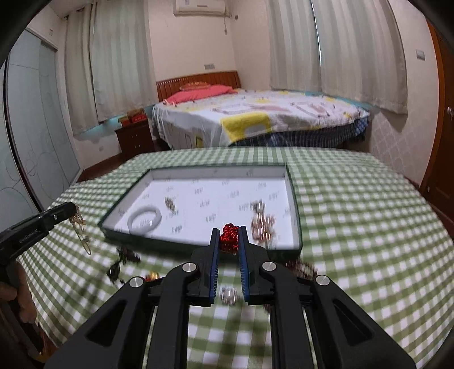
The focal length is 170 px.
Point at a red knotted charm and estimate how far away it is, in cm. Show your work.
Position in the image: (229, 237)
Edge pixels: (228, 253), (229, 223)
Size in pixels = √((229 - 228)² + (253 - 223)²) = 30 px
Real size ≈ 2.2 cm
Distance from the camera = focal length × real size / size in pixels = 170 × 2.2 / 30 = 12.5 cm
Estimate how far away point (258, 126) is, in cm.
65.1
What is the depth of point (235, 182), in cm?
36.7
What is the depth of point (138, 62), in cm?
165.3
